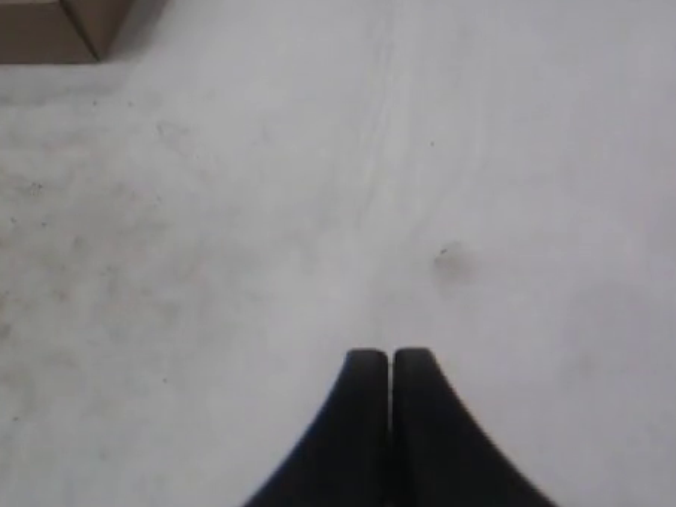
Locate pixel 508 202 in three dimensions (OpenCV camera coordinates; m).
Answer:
(0.067, -0.020, 0.282)

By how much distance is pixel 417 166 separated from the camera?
299 millimetres

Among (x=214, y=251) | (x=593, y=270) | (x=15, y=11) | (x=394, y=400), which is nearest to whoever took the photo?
(x=394, y=400)

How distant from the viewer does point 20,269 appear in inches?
11.94

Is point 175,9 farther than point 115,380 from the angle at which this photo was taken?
Yes

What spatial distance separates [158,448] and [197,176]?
0.115 meters

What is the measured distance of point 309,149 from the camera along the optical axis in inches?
12.36

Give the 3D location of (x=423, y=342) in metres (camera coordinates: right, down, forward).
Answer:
(0.030, 0.031, 0.256)

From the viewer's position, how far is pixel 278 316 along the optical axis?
0.272m

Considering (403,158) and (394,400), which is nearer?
(394,400)

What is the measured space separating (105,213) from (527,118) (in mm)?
182

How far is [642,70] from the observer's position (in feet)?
1.009

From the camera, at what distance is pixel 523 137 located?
0.980 feet

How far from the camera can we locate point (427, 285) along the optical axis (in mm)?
268

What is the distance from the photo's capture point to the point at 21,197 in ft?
1.065

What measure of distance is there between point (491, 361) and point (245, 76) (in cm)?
18.2

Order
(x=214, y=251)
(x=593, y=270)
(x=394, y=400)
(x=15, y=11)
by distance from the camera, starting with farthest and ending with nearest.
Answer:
(x=15, y=11)
(x=214, y=251)
(x=593, y=270)
(x=394, y=400)

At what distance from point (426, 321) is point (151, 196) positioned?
131mm

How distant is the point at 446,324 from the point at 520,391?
34mm

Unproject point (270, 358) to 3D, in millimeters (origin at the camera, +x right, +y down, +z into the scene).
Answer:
(-23, 37, 263)

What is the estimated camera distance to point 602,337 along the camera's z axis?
245 millimetres

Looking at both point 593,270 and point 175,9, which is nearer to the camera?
point 593,270
